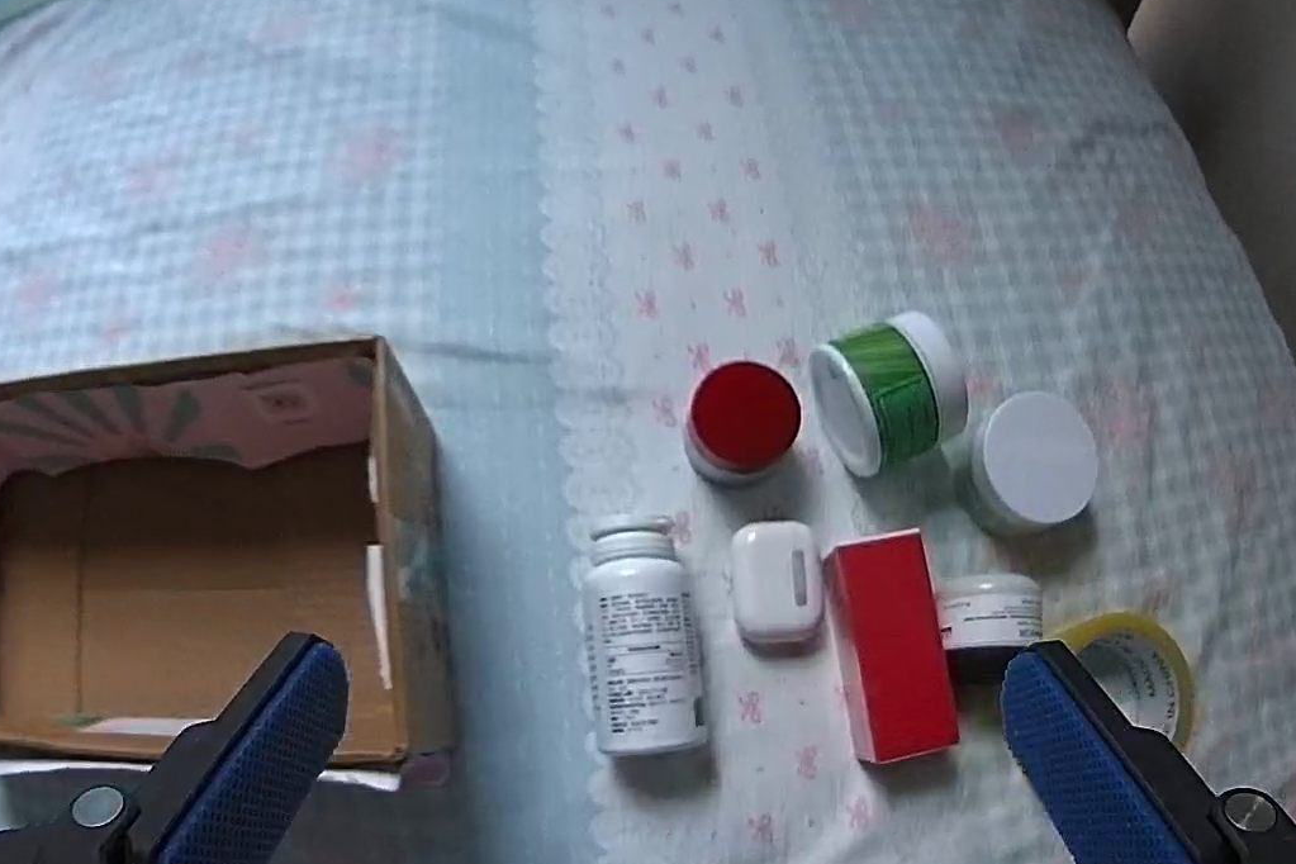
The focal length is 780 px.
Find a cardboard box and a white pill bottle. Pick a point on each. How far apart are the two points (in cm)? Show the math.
Cardboard box: at (96, 552), depth ≈ 33.3 cm
White pill bottle: at (646, 661), depth ≈ 30.8 cm
Offset in the image plane ≈ 30.3 cm
Depth offset = 33.3 - 30.8 = 2.5 cm
Straight-line distance = √(offset in the image plane² + depth offset²) = √(30.3² + 2.5²) = 30.4 cm
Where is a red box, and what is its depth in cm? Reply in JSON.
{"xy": [878, 582], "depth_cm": 33.1}
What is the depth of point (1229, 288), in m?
0.448
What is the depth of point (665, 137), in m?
0.447
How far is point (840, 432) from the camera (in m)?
0.374
